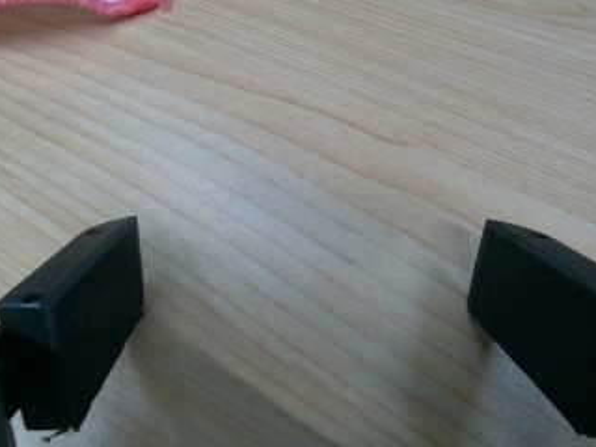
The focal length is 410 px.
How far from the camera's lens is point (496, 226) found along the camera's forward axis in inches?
3.44

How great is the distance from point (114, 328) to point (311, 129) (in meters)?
0.082

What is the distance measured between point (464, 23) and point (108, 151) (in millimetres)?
135

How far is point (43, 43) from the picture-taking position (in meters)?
0.138

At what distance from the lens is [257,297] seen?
0.331 feet

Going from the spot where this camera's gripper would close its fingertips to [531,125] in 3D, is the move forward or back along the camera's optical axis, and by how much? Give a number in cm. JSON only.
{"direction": "forward", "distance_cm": 2.0}

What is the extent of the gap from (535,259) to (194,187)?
8.4 cm

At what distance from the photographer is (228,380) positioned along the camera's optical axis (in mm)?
91

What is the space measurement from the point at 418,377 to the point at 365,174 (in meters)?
0.056

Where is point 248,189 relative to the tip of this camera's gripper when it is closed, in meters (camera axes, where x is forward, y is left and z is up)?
(0.002, 0.014, 0.016)

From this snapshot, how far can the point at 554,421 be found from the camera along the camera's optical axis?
0.093m

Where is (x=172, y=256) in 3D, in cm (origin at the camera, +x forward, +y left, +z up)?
(10.4, 3.3, -0.9)

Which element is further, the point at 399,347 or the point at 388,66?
the point at 388,66

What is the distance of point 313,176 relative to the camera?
0.119 meters

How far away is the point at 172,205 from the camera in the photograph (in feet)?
0.364

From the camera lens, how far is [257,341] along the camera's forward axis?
0.096 metres

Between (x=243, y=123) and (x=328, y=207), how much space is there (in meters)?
0.039

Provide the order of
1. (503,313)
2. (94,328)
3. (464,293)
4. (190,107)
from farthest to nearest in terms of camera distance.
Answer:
(190,107), (464,293), (503,313), (94,328)

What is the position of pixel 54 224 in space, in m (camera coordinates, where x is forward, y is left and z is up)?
(0.106, 0.067, 0.000)

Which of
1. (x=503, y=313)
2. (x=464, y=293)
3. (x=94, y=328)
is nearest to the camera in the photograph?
(x=94, y=328)

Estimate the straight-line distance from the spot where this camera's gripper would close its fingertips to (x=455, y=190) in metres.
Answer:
0.048

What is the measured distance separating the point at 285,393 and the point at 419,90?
0.104 m

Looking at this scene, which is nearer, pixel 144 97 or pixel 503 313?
pixel 503 313

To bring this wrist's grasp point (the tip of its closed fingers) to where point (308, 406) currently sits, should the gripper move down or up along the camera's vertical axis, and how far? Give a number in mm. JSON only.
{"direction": "down", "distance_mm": 34}

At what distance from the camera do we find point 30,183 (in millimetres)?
111

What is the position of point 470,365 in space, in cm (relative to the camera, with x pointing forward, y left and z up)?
(9.7, -4.0, -3.3)
